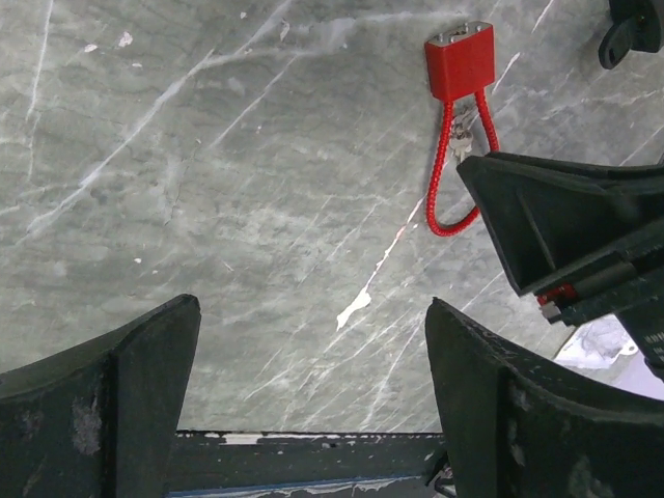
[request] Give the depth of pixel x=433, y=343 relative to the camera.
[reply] 0.138 m
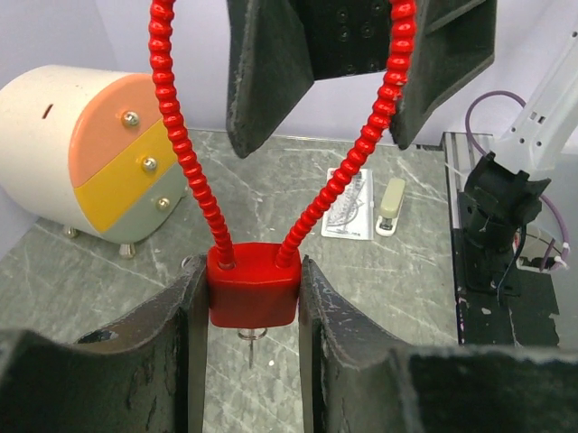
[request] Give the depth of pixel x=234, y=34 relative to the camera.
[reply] 0.135 m
